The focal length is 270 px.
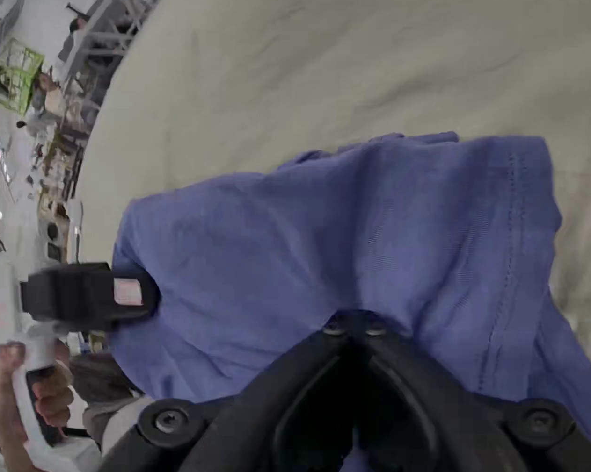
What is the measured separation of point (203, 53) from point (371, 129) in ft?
0.91

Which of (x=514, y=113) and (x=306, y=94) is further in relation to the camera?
(x=306, y=94)

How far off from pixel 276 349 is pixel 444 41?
0.17m

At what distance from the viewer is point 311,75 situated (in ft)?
0.52

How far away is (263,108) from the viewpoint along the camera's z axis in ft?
0.60

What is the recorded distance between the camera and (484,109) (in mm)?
93

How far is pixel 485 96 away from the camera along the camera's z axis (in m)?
0.09

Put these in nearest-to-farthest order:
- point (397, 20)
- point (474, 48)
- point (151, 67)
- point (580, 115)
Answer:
1. point (580, 115)
2. point (474, 48)
3. point (397, 20)
4. point (151, 67)

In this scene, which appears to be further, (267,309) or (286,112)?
(286,112)

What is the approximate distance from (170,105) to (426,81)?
307mm

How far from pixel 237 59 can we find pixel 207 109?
57 millimetres

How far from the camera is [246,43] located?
21.8cm

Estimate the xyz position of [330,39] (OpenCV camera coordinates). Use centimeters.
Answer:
(1.9, -13.9, 15.4)

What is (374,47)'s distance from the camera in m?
0.13

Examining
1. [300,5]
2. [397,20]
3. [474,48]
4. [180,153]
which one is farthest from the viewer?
[180,153]

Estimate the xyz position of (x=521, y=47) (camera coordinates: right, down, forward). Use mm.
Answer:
(114, -97, 77)

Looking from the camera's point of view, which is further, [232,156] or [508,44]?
[232,156]

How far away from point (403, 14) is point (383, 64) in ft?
0.16

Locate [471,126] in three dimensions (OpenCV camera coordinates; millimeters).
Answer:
(81, -50, 97)

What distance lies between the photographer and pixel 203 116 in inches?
9.23

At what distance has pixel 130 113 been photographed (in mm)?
426

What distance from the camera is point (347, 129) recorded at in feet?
0.45

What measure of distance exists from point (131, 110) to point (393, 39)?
510 mm
